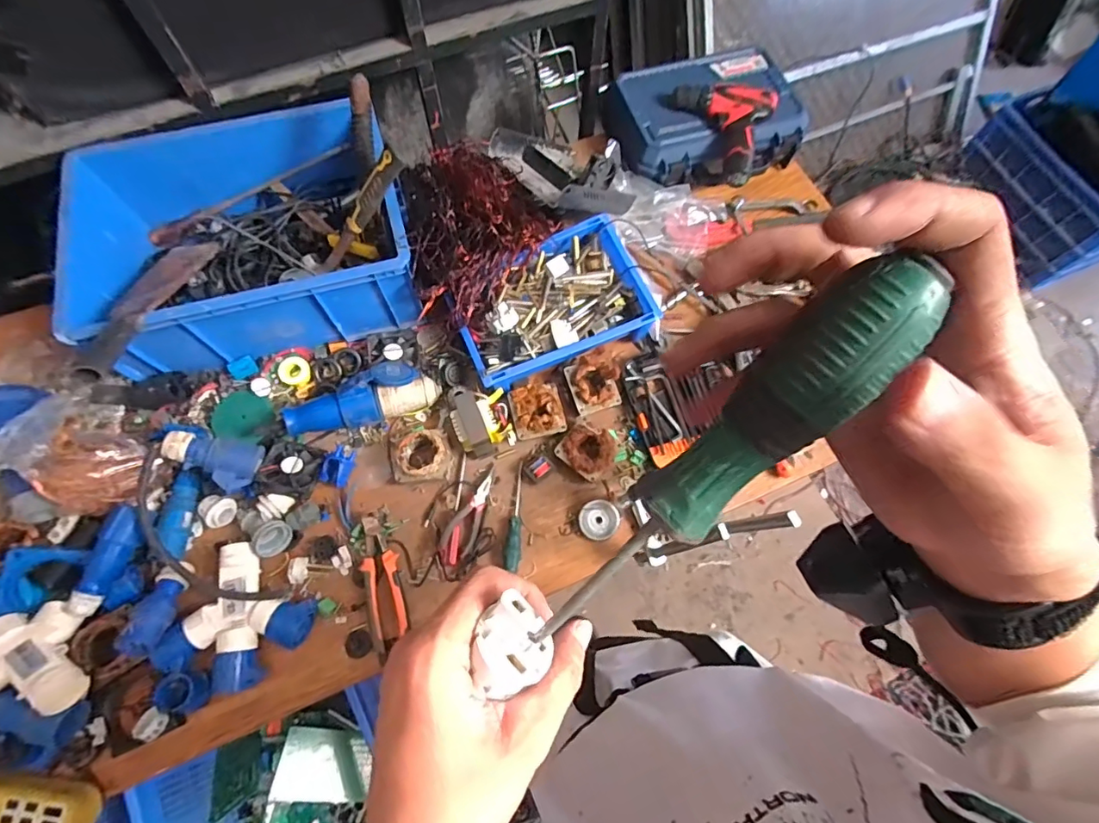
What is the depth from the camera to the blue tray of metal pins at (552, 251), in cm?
84.5
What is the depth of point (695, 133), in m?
0.945
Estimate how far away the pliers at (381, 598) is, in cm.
73.9
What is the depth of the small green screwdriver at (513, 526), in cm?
79.3
